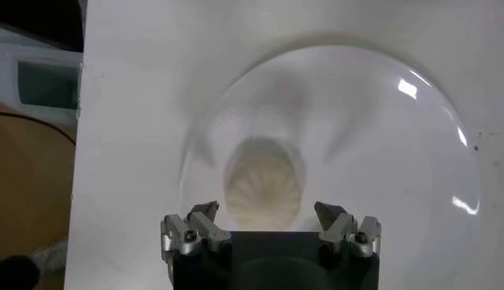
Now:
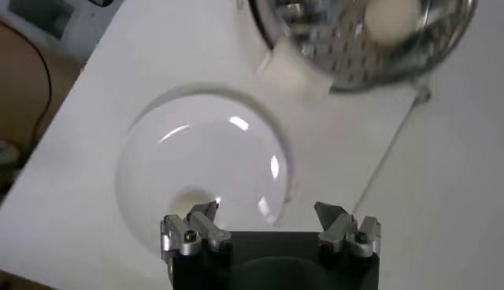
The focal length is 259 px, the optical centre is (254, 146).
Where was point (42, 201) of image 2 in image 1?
out of view
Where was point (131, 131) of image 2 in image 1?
[182, 174]
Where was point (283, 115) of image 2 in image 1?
[412, 46]
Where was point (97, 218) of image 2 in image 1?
out of view
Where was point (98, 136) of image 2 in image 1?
[138, 203]
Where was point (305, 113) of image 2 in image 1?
[447, 27]
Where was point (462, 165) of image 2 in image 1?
out of view
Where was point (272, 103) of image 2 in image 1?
[385, 34]
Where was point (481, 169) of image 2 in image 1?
out of view
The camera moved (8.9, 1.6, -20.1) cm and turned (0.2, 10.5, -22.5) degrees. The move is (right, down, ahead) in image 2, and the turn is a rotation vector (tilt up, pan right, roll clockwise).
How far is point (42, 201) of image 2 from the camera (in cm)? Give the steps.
In image 1: out of view, so can't triangulate
Depth by eye ≈ 43.6 cm
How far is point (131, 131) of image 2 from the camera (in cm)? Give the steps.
In image 1: (182, 174)
Lens distortion: small
Corrected for the turn = (182, 174) rotated by (-0.2, -10.5, 22.5) degrees = (123, 135)
Disparity in x = 123 - 131 = -8 px, too small to triangulate
Depth by eye ≈ 44.8 cm
